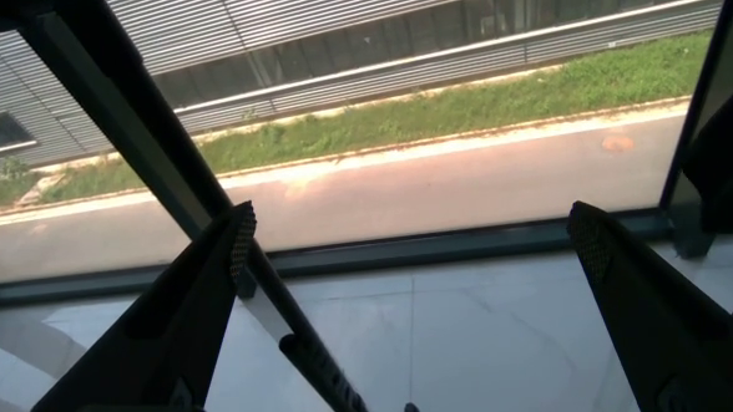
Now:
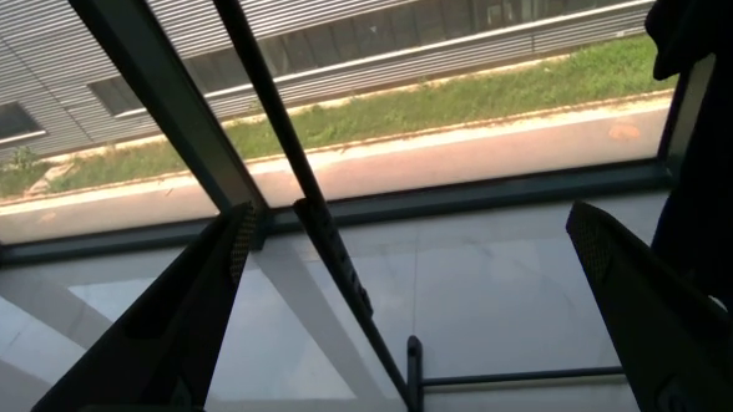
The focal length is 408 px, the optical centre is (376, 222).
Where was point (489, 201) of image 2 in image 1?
[482, 248]
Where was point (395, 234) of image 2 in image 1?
[389, 280]
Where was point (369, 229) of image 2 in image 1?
[362, 274]
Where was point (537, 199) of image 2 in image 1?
[531, 247]
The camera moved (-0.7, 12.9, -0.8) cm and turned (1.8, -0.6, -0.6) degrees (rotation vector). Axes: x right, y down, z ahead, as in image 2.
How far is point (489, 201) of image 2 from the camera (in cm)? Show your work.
In image 1: (482, 248)
Lens distortion: small
Without the rotation = (482, 248) rotated by (-1.8, 0.6, 0.6) degrees = (487, 262)
Parallax in y = 262 − 201 = 61 px
Pixels from centre = 262 − 222 = 40 px
Depth = (focal length × move down − pixels from centre × move ahead) / parallax = (408 × 12.9 − 40 × (-0.8)) / 61 = (5263.2 − (-32)) / 61 = 5295.2 / 61 = 86.8 cm
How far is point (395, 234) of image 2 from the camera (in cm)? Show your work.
In image 1: (389, 280)
Lens distortion: small
Without the rotation = (389, 280) rotated by (-1.8, 0.6, 0.6) degrees = (393, 293)
Parallax in y = 293 − 234 = 59 px
Pixels from centre = 293 − 222 = 71 px
Depth = (focal length × move down − pixels from centre × move ahead) / parallax = (408 × 12.9 − 71 × (-0.8)) / 59 = (5263.2 − (-56.8)) / 59 = 5320 / 59 = 90.2 cm
